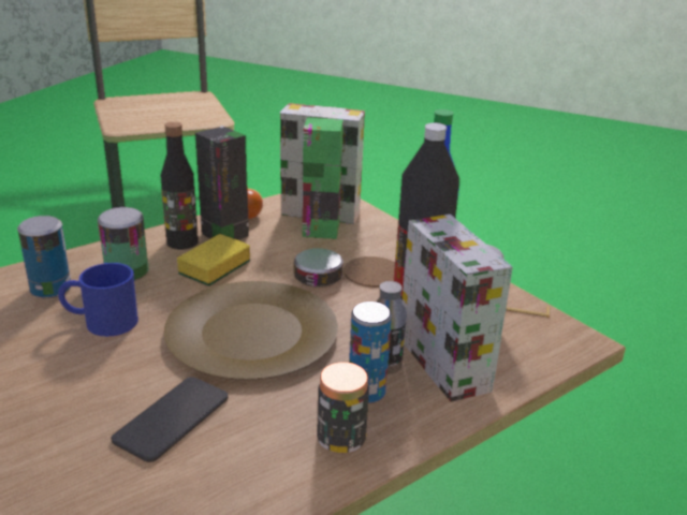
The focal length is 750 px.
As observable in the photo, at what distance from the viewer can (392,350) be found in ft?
3.45

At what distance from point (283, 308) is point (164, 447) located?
35.1cm

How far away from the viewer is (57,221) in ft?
3.91

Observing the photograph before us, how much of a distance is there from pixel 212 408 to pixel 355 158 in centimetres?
62.3

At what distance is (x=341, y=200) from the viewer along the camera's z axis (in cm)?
147.5

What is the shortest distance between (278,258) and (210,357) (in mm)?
330

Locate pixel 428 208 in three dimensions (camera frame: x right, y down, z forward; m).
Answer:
(0.126, -0.072, 1.098)

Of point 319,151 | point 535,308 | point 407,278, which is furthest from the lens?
point 319,151

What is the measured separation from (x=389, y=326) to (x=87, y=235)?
209.8 cm

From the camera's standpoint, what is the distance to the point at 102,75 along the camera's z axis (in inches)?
106.62

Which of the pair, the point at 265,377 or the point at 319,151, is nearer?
the point at 265,377

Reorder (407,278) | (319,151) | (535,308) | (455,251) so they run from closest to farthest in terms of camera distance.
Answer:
(455,251) < (407,278) < (535,308) < (319,151)

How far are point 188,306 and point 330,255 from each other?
265 millimetres

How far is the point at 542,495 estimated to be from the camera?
5.698ft

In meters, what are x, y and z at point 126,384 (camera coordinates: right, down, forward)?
(-0.301, 0.176, 1.032)

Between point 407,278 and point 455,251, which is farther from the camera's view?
point 407,278

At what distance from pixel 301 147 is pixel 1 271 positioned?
1.908 feet

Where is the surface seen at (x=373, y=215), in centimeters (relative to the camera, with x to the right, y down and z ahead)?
(6.1, -8.7, 153.7)

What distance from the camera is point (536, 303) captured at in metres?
1.26

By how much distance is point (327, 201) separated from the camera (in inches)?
55.04

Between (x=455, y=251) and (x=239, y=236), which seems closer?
(x=455, y=251)

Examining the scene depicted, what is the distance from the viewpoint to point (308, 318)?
46.36 inches

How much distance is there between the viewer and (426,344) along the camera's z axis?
1.06 m
